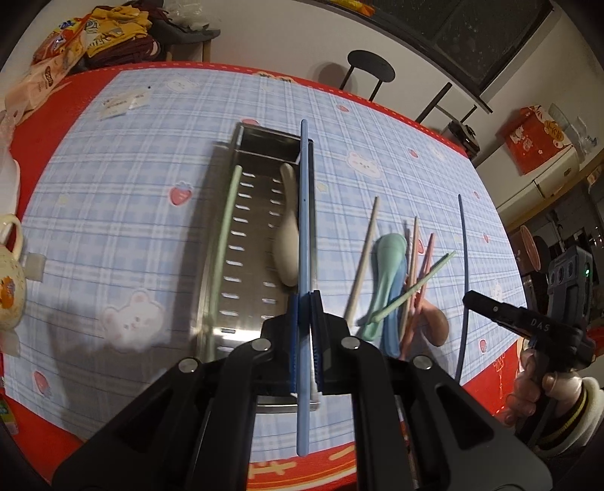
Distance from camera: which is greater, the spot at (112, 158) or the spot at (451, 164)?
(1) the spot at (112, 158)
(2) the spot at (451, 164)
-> 2
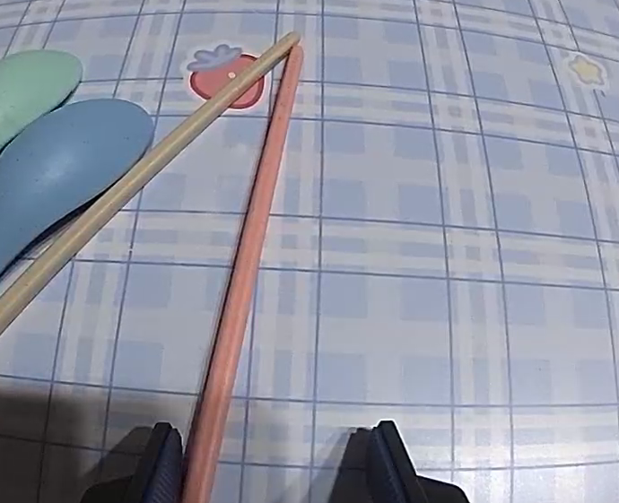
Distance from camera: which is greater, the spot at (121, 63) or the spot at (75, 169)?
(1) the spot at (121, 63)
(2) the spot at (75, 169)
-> 1
